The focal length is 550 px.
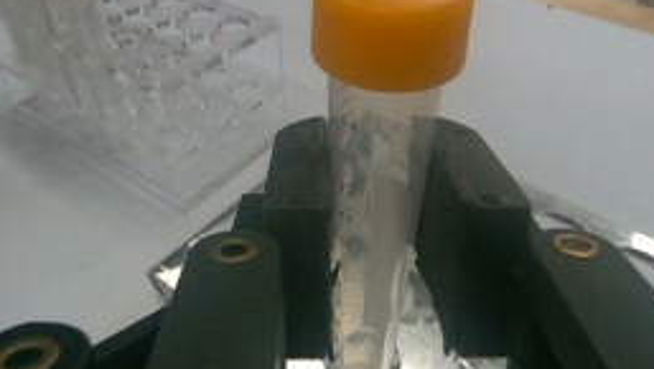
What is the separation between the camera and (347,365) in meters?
0.114

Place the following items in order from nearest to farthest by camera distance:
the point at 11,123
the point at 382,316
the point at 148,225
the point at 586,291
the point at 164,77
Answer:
the point at 586,291
the point at 382,316
the point at 164,77
the point at 148,225
the point at 11,123

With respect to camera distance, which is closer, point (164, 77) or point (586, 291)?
point (586, 291)

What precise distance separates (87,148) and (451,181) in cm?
27.5

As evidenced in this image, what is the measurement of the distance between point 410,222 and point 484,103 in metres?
0.274

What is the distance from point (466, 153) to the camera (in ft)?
0.288

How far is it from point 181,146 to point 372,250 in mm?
183

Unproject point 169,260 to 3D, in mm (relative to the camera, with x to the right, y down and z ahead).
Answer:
(-45, 22, 160)

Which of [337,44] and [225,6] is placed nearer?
[337,44]

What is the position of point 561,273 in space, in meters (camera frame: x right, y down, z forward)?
(0.029, 0.011, 0.068)

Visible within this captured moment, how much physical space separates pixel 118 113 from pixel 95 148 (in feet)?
0.166

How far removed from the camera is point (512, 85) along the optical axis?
14.12 inches

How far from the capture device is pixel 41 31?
27.3cm

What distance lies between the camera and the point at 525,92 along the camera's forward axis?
352 mm

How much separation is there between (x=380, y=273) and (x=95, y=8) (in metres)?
0.219

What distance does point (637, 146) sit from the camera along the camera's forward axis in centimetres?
31.3

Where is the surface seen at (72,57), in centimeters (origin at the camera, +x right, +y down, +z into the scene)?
(-12.1, -6.1, 26.2)

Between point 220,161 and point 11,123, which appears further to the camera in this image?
point 11,123

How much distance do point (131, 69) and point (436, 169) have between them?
0.636ft

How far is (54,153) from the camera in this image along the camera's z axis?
1.003 ft

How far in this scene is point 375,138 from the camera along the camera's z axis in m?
0.079

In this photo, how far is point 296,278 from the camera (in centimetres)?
7.8

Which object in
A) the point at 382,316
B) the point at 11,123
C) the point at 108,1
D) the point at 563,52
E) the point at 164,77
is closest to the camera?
the point at 382,316
